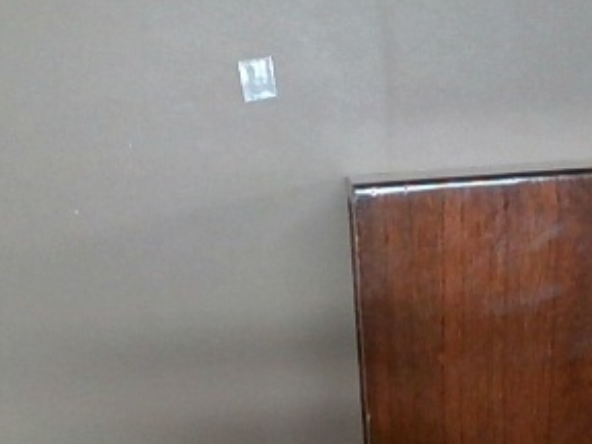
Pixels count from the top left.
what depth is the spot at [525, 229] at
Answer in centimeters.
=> 37.3 cm.
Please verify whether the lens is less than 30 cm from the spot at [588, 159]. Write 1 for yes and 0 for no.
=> 0
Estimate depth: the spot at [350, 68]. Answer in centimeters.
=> 57.8 cm.
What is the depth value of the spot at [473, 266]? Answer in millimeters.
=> 375 mm.
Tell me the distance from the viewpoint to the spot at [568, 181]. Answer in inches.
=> 14.6 in.
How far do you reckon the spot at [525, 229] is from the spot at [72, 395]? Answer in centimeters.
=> 38.0 cm.
